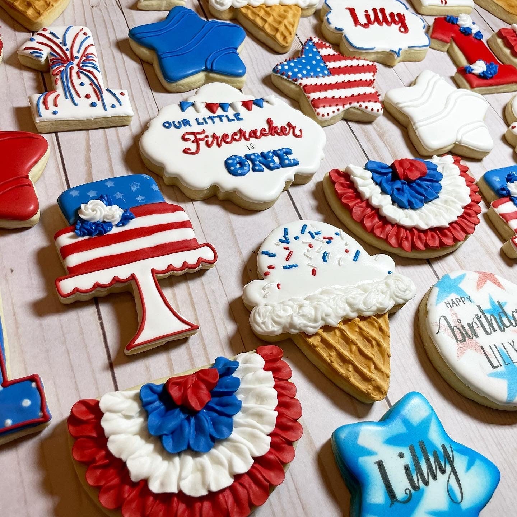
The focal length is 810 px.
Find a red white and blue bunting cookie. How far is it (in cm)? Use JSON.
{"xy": [407, 204], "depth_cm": 47.4}
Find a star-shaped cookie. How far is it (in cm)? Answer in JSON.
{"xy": [191, 50], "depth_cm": 51.4}
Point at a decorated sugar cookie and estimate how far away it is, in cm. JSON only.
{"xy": [233, 146], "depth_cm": 48.2}
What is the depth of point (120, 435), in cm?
37.7
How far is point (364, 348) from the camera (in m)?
0.428
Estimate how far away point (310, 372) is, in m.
0.428
